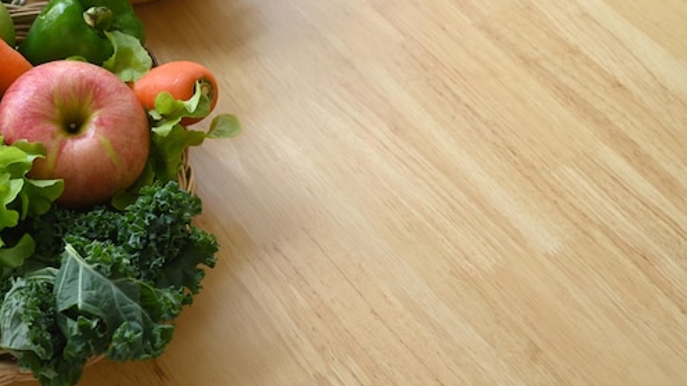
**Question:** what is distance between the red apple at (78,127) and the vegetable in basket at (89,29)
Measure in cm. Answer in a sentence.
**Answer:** The actual distance between the red apple at (78,127) and the vegetable in basket at (89,29) is close to 9.7 centimetres.

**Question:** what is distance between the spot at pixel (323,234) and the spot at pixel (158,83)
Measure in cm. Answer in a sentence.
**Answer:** The actual distance between the spot at pixel (323,234) and the spot at pixel (158,83) is close to 15.0 centimetres.

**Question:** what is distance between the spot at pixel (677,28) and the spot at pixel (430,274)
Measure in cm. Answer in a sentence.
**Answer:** The actual distance between the spot at pixel (677,28) and the spot at pixel (430,274) is close to 30.2 centimetres.

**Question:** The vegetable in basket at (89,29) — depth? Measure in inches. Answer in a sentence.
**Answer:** In this image, the depth of the vegetable in basket at (89,29) is roughly 36.5 inches.

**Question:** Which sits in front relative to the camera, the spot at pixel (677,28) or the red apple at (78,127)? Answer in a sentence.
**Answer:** Of the two, the spot at pixel (677,28) and the red apple at (78,127), the one nearest the camera is the red apple at (78,127).

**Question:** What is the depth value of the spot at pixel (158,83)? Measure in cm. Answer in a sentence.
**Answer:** The estimated depth of the spot at pixel (158,83) from the camera is 89.2 centimetres.

